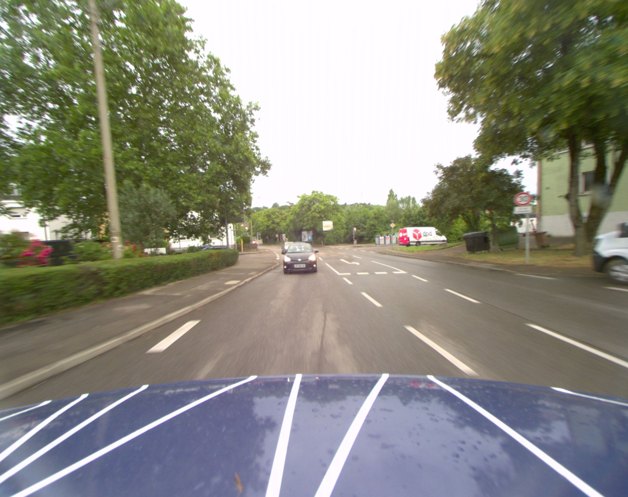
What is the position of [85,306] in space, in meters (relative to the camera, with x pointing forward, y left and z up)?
(6.22, 5.85, -1.47)

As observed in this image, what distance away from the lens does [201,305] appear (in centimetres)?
677

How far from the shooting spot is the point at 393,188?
69.7 metres

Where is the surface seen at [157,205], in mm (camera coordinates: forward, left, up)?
(10661, 6802, 1870)

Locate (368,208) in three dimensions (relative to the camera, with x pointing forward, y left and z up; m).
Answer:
(63.74, -12.98, 9.85)

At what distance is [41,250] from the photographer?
19.7ft

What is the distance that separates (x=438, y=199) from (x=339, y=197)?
3785 centimetres

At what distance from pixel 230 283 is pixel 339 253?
18999 millimetres

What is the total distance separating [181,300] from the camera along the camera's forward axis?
7.36 m

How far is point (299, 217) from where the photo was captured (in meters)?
55.5

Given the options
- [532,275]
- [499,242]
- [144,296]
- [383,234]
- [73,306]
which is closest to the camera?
[73,306]

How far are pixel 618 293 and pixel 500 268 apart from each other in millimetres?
4739

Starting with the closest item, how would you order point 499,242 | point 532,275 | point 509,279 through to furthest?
1. point 509,279
2. point 532,275
3. point 499,242

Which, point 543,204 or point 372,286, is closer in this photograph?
point 372,286

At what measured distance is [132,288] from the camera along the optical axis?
7.63 metres

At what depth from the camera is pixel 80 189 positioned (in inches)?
406

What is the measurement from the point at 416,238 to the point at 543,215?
15275 mm

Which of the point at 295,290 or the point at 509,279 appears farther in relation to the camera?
the point at 509,279

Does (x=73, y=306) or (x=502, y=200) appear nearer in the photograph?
(x=73, y=306)

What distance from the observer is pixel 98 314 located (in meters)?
5.88

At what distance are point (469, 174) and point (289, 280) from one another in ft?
43.5

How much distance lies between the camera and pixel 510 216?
46.7 ft

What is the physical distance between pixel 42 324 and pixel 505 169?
2151 centimetres
